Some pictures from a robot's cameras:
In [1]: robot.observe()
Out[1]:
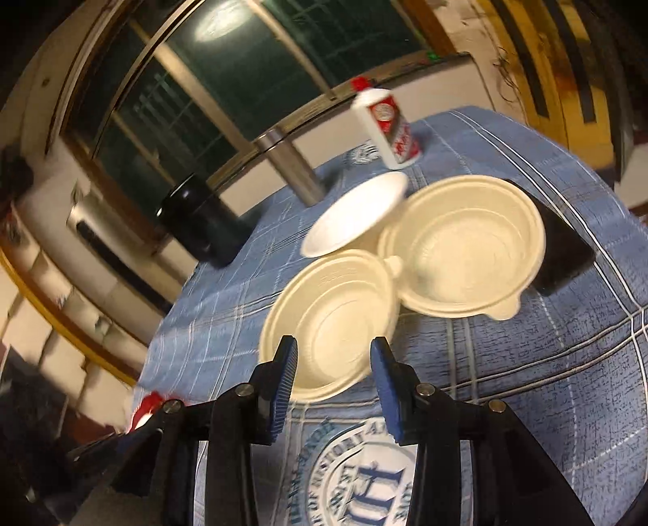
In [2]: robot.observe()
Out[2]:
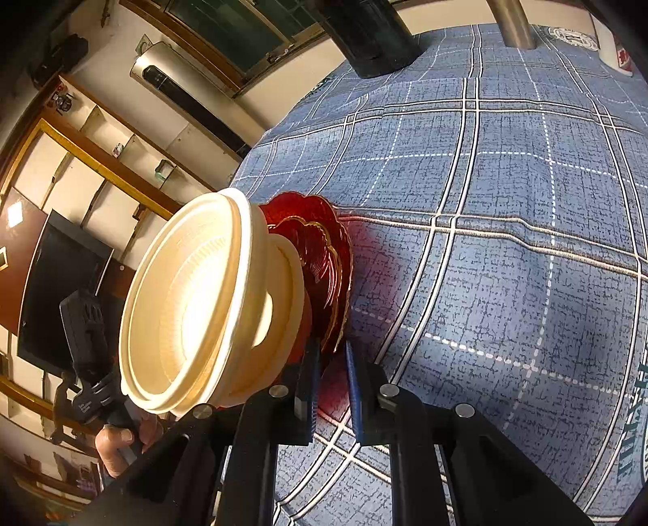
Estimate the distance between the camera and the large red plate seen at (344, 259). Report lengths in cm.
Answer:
It's about 14.2cm away.
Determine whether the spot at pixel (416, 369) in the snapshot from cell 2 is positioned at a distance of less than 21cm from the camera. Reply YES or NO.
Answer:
YES.
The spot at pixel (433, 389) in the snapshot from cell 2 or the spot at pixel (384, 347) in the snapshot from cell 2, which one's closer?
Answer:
Pretty sure it's the spot at pixel (433, 389) in the snapshot from cell 2.
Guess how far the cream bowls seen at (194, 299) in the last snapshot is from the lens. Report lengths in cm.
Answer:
17.8cm or so.
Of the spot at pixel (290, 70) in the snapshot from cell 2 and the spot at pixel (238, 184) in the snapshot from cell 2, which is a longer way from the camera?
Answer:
The spot at pixel (290, 70) in the snapshot from cell 2 is deeper.
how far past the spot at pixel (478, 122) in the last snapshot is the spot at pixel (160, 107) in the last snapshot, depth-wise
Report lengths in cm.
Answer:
The spot at pixel (160, 107) in the last snapshot sits 109.8cm further back.
